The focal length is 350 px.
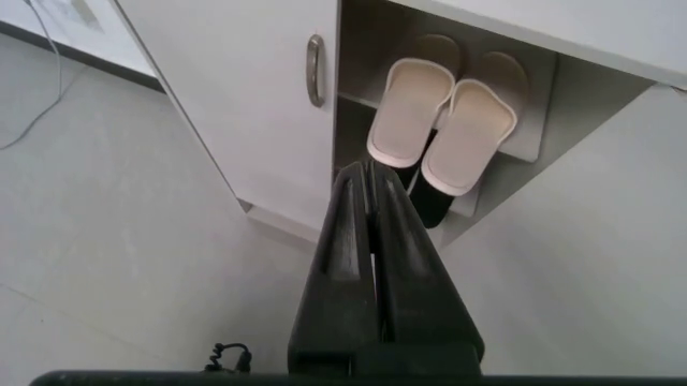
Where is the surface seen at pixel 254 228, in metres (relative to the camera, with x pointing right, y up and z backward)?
(-0.250, -0.107, -1.012)

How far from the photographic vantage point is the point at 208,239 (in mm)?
1013

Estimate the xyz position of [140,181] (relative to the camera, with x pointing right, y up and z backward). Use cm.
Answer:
(-62.9, 3.1, -109.2)

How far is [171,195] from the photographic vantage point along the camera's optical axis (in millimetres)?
1071

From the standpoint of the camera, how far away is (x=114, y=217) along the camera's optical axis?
104.4 cm

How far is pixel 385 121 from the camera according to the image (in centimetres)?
47.7

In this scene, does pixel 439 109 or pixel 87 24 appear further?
pixel 87 24

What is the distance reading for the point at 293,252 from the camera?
3.210 feet

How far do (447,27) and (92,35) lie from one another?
2.816 ft

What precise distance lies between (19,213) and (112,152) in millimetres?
308

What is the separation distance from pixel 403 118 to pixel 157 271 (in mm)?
849

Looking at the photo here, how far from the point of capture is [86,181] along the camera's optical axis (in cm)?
109.3

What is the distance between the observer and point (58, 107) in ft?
3.92

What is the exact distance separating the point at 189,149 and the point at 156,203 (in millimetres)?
197

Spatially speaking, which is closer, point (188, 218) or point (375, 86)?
point (375, 86)

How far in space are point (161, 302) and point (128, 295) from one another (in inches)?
3.90

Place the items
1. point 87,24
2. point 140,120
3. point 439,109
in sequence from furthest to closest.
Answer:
point 140,120 > point 87,24 > point 439,109

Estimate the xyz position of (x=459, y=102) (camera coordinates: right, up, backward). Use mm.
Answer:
(162, 123, -483)

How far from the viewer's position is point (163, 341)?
925 mm

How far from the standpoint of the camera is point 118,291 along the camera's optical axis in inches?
38.16

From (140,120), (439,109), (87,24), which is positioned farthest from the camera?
(140,120)

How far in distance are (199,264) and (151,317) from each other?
18.2cm
